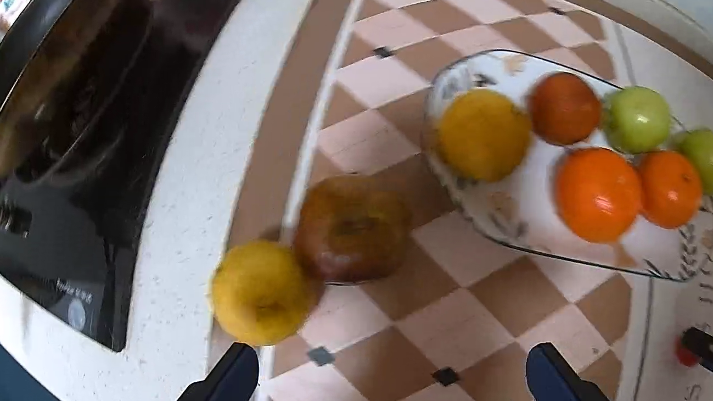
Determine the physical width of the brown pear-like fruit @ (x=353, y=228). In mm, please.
It's about 60 mm across.

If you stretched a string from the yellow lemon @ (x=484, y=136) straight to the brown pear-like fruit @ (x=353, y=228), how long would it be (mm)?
~87 mm

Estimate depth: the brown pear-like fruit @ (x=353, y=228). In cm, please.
17.0 cm.

